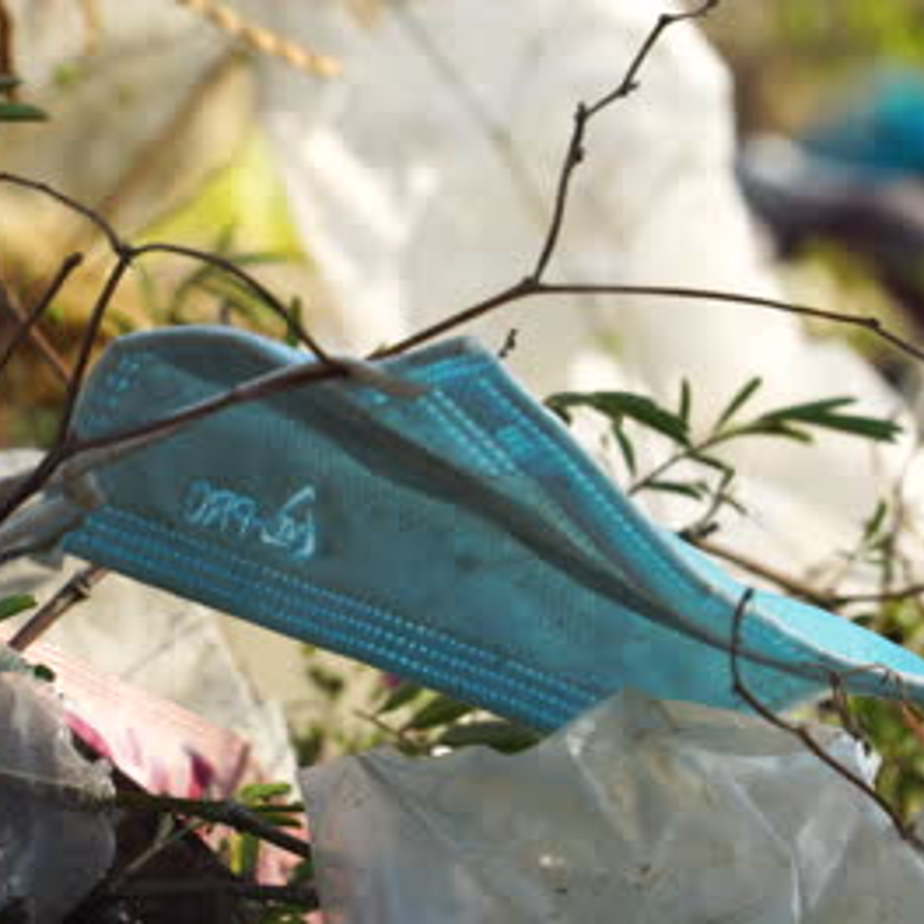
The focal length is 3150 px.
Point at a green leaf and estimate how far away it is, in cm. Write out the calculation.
Location: (820, 421)
Edges: (743, 425), (897, 425)
Size in pixels = 897 - 743 = 154 px
Physical size ≈ 3.1 cm
Depth = focal length * physical size / size in pixels = 3150 * 3.1 / 154 = 63.4 cm
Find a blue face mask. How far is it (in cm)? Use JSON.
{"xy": [446, 540], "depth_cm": 52.8}
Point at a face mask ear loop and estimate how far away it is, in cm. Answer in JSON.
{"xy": [89, 491], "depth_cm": 47.3}
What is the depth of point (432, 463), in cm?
51.1
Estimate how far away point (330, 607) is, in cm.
53.2
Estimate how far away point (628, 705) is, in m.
0.540
